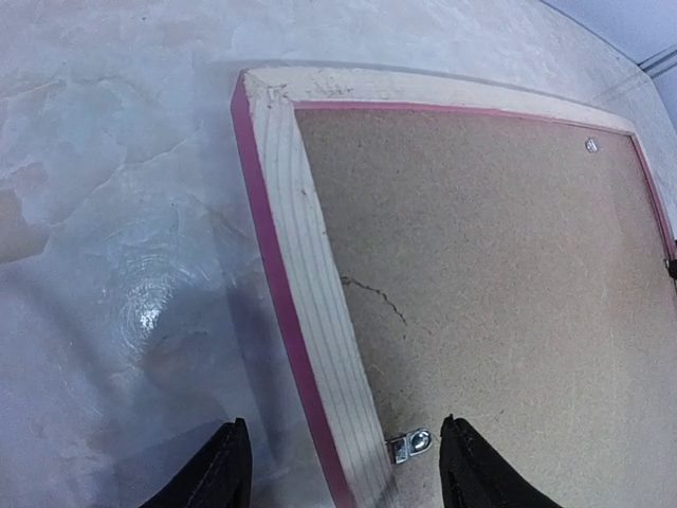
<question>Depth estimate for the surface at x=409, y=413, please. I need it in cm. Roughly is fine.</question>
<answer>11</answer>
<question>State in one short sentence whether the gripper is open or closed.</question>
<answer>The gripper is open.</answer>
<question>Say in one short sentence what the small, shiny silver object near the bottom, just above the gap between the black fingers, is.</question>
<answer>It is a small metal clip with a round screw head.</answer>
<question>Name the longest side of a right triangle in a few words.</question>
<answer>The hypotenuse</answer>
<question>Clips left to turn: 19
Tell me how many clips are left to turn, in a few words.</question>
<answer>19 clips</answer>
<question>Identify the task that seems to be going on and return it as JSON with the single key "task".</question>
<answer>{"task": "working on the small metal fasteners on the back of a frame"}</answer>
